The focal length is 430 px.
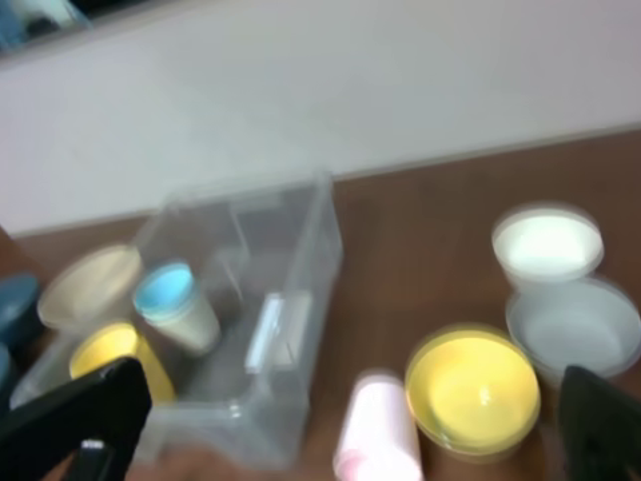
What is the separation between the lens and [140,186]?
0.964 m

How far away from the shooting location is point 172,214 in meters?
0.690

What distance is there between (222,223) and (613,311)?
1.826 feet

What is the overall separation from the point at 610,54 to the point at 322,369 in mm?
628

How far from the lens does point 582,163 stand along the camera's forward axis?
0.649 meters

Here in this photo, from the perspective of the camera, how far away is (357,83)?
726 mm

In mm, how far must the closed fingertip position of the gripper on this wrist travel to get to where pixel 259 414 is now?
302

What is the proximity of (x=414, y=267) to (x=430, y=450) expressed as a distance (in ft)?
0.833

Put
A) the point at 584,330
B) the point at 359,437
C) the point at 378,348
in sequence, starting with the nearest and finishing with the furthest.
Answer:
the point at 359,437, the point at 584,330, the point at 378,348

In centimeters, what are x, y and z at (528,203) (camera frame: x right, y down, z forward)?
(30.7, -5.4, 62.1)

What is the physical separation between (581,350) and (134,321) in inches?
21.05

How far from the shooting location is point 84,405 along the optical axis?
0.079 meters

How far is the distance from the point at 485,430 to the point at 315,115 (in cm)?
57.7

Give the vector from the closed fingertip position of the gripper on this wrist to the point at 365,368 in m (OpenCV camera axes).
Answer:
(0.047, 0.113, 0.404)

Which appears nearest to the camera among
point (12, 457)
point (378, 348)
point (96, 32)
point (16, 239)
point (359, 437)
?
point (12, 457)

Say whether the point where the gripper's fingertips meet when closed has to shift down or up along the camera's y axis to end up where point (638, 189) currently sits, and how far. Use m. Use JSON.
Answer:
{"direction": "up", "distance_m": 0.106}

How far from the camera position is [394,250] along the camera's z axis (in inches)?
25.16

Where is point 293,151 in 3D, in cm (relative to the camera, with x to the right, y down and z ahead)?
(-5.1, -17.1, 83.7)

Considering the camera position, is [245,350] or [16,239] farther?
[16,239]

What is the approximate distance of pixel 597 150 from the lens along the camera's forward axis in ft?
2.174

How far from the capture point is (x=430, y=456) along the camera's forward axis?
1.308ft

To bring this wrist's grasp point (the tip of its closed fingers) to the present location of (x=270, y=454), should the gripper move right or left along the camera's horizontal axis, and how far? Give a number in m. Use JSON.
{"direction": "left", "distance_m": 0.054}

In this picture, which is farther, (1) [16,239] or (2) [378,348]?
(1) [16,239]

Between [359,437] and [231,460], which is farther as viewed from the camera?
[231,460]

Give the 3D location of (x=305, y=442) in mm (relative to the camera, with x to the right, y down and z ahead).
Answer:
(-15, 211, 453)

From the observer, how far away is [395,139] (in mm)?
783

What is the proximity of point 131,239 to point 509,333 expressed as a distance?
0.780 metres
